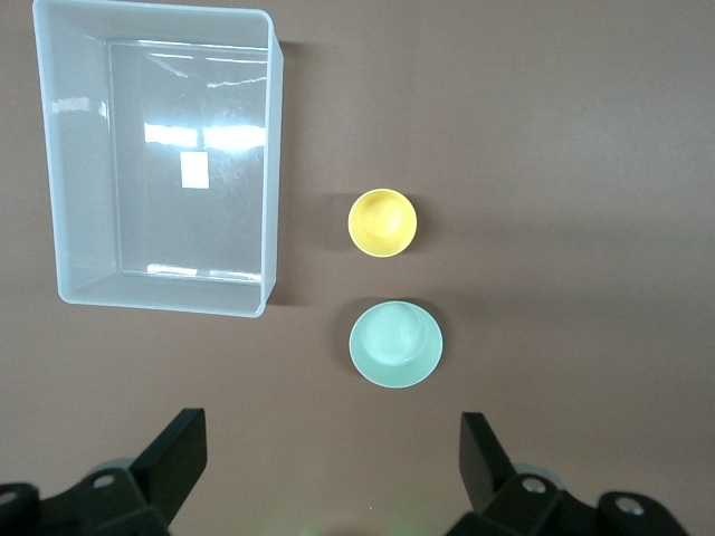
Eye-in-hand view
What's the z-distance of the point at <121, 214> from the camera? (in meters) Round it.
0.58 meters
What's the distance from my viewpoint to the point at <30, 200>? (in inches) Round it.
23 inches
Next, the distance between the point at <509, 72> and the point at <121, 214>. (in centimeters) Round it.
53 centimeters
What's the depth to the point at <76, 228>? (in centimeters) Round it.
51 centimeters
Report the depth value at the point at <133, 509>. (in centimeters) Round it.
9 centimeters
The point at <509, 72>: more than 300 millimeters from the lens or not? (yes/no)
yes
